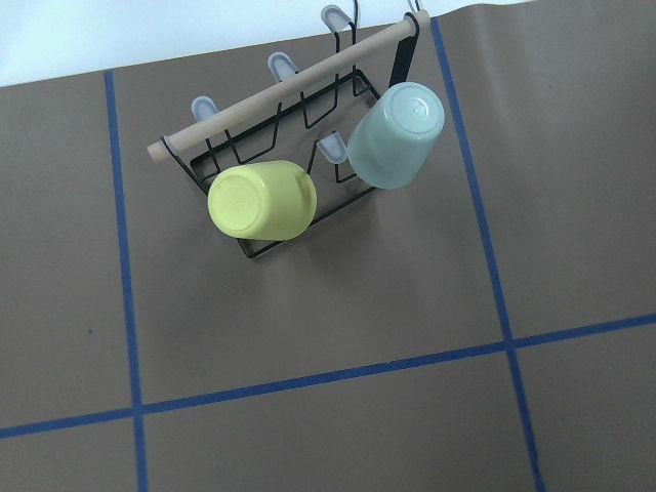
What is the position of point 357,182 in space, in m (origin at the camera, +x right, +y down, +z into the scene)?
(0.033, -0.075, 0.545)

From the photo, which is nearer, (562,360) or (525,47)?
(562,360)

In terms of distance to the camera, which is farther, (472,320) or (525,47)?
(525,47)

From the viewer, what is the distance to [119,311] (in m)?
0.522

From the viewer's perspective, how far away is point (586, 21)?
58.1cm

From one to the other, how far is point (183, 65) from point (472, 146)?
355 mm

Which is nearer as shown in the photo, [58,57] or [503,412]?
[503,412]

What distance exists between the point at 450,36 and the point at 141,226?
430mm

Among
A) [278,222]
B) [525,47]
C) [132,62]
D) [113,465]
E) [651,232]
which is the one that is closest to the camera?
[278,222]

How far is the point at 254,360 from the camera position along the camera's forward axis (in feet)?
1.686

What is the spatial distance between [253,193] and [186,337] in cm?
22.2

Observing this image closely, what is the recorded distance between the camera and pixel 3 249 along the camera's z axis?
0.533m

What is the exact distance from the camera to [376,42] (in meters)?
0.385

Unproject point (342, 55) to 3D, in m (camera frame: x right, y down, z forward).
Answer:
(0.012, -0.155, 0.384)

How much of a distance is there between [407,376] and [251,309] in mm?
184

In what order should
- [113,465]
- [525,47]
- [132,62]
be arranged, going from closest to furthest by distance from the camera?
[113,465], [525,47], [132,62]

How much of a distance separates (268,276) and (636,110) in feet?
1.557

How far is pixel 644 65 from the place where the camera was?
57.2 cm

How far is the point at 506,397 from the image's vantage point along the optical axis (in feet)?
1.666

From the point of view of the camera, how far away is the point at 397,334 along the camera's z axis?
1.702ft

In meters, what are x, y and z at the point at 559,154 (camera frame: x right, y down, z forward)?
(0.269, -0.109, 0.553)

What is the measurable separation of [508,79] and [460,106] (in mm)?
68

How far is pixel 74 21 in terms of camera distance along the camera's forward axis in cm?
69.3
